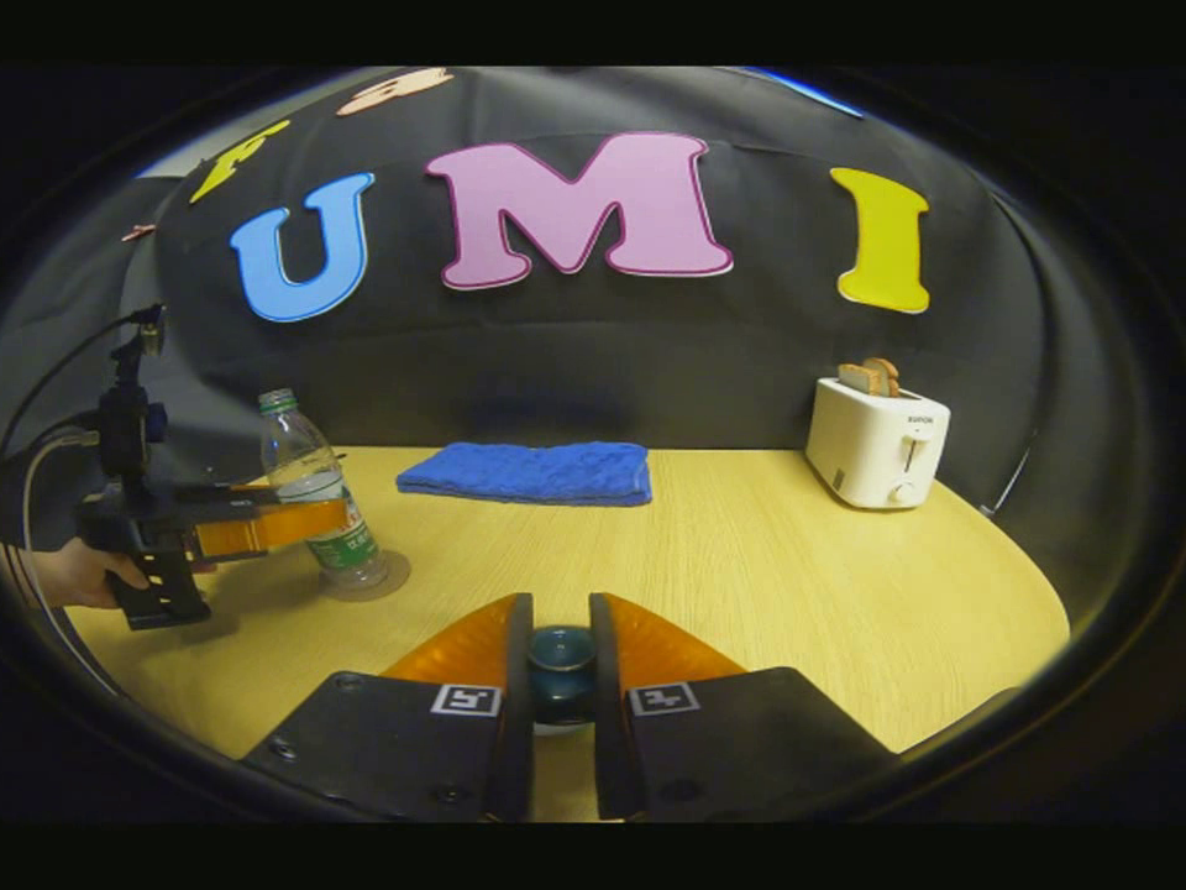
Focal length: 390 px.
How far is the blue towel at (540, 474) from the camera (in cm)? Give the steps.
Actual size ≈ 33.2 cm
Edges: (402, 474), (647, 474)
Size in the image = 647 - 402 = 245 px
Distance from the camera = focal length × actual size / size in the image = 390 × 33.2 / 245 = 52.8 cm
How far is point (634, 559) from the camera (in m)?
0.356
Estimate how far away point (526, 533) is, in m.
0.413
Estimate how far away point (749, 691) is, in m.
0.064
